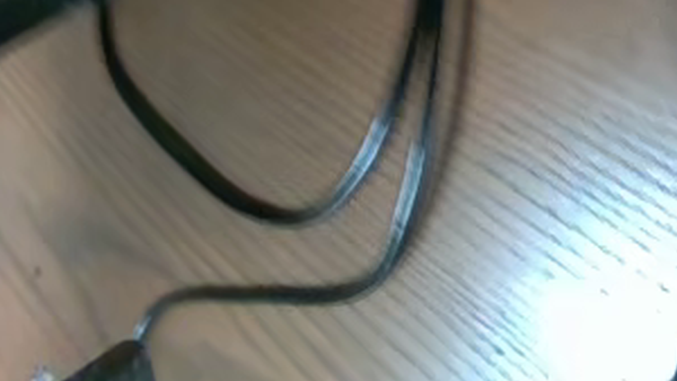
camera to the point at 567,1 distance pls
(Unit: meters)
0.154 meters
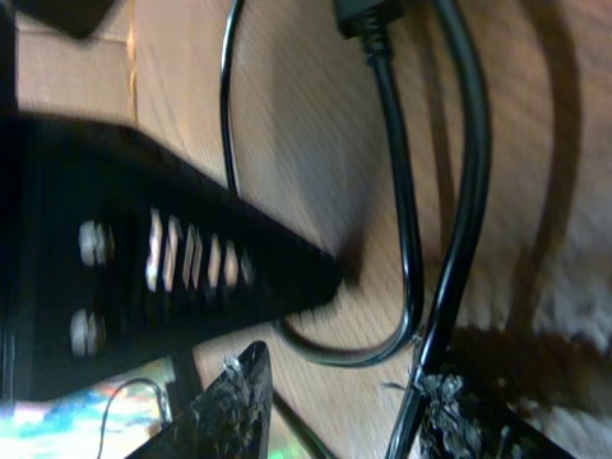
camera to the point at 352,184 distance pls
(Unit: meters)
0.111 meters
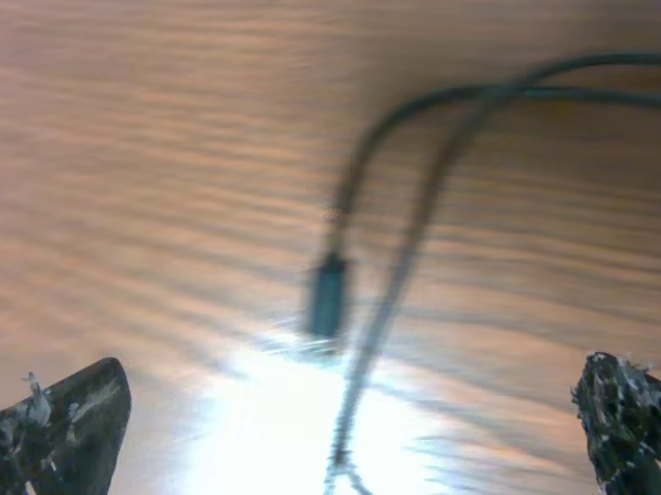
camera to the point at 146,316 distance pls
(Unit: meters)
0.204 meters
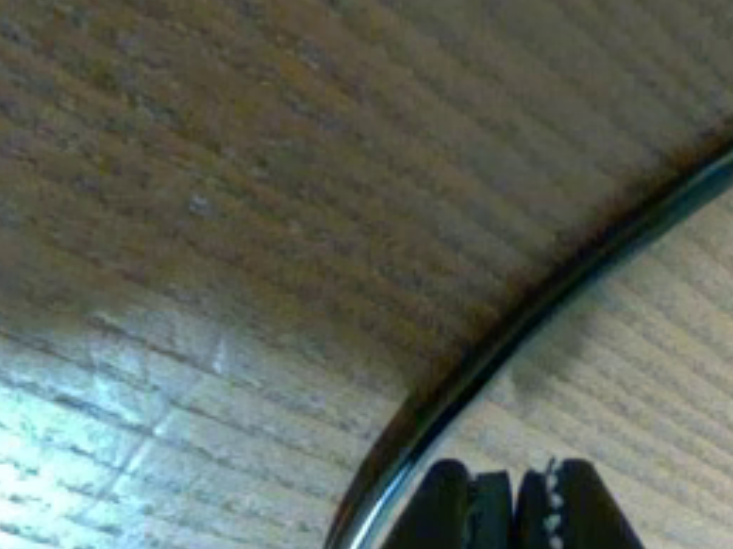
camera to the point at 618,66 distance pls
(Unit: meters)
0.090 meters
